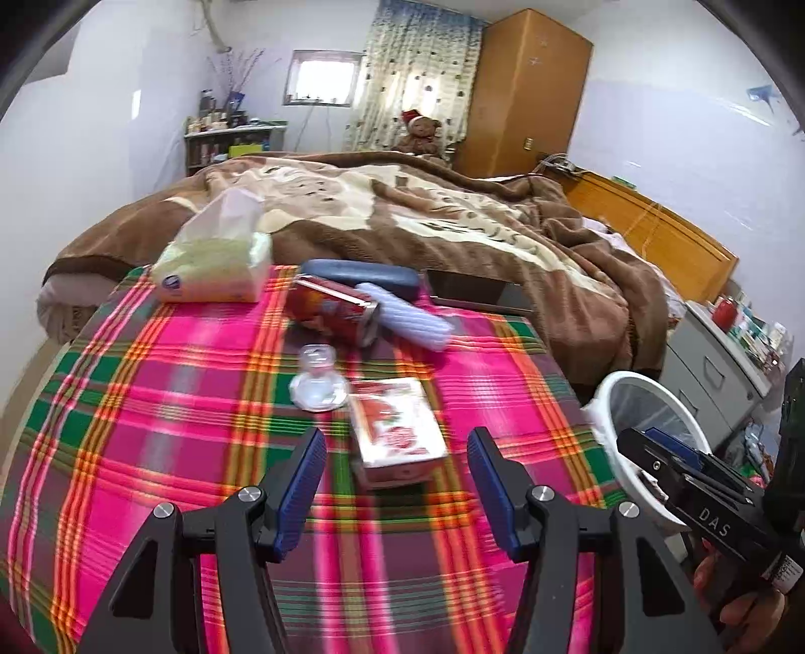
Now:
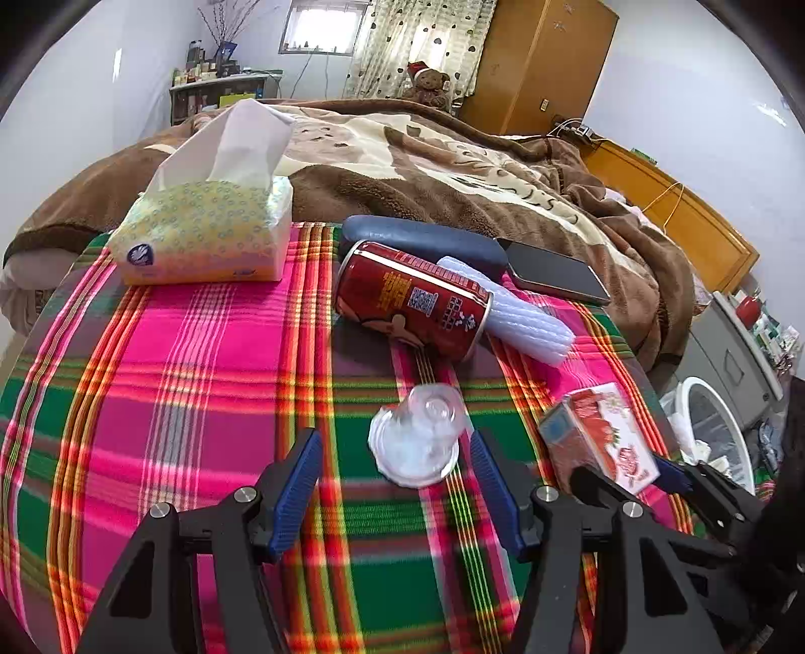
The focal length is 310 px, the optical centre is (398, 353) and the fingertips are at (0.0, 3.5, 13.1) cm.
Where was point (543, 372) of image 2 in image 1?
[431, 357]
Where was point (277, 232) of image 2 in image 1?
[256, 271]
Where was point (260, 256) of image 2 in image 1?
[245, 287]
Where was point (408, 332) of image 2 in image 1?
[325, 327]
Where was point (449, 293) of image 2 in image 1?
[344, 301]
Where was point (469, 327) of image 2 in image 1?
[354, 320]
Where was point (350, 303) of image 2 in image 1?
[292, 311]
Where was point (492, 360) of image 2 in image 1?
[390, 348]
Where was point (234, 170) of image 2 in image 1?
[230, 231]
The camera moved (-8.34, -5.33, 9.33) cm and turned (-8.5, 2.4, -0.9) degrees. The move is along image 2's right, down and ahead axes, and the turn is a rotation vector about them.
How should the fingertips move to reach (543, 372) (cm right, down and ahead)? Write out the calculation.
Same point in image 1: (431, 357)
Lens distortion: too large to triangulate
Estimated depth ≈ 20.5 cm
Right of the camera ≈ 10.3 cm
Down from the camera ≈ 1.4 cm
From the fingertips = (right, down, depth) − fingertips = (10.3, 1.4, 20.5) − (0.0, 3.5, 13.1) = (10.3, -2.1, 7.4) cm
Between the fingers? no
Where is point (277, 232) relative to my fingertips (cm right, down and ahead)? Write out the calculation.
Same point in image 1: (256, 271)
Lens distortion: too large to triangulate
Estimated depth ≈ 18.1 cm
Right of the camera ≈ -7.9 cm
Down from the camera ≈ -7.9 cm
From the fingertips = (right, down, depth) − fingertips = (-7.9, -7.9, 18.1) − (0.0, 3.5, 13.1) = (-7.9, -11.4, 5.0) cm
Between the fingers? no
